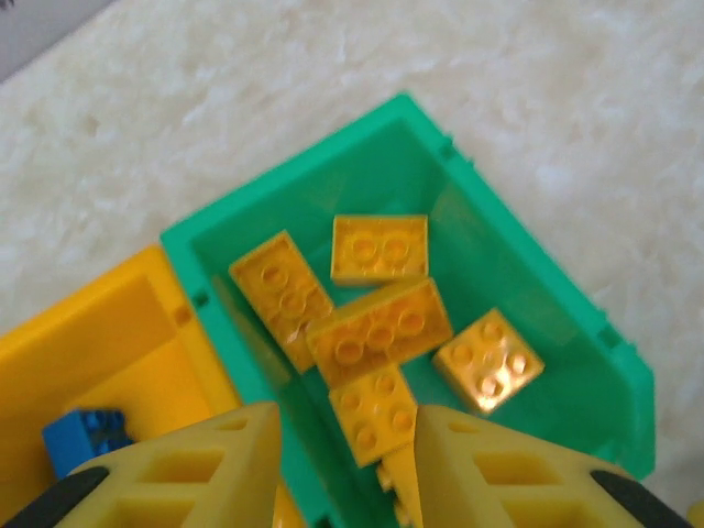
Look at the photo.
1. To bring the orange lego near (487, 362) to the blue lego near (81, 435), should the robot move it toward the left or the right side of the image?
Left.
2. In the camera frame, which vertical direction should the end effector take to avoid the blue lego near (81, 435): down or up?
Up.
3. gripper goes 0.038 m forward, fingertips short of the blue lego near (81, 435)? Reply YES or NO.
YES.
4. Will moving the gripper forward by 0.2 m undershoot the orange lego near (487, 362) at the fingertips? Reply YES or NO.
NO.
